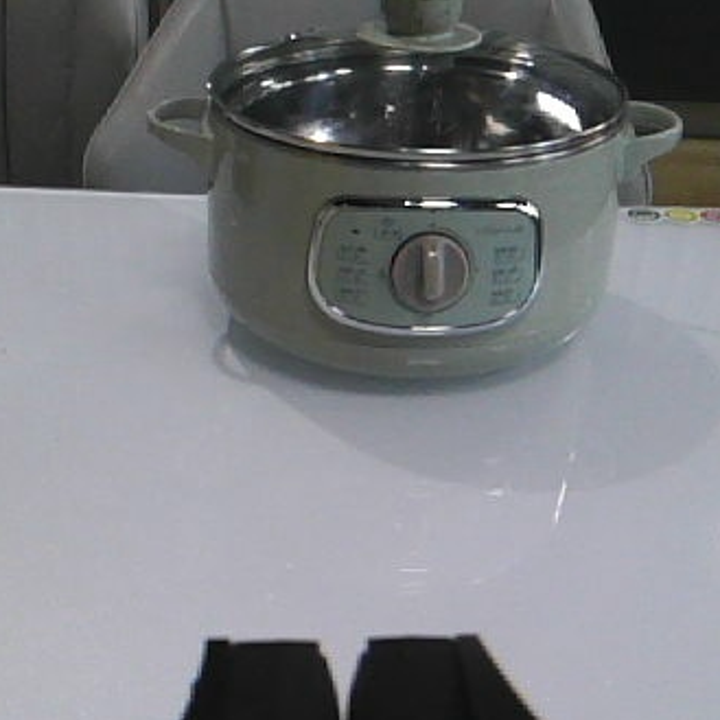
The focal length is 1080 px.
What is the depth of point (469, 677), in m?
0.110
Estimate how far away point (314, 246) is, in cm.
55.8
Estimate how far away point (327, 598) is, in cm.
46.7
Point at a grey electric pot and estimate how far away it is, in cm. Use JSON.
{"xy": [414, 173], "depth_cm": 53.1}
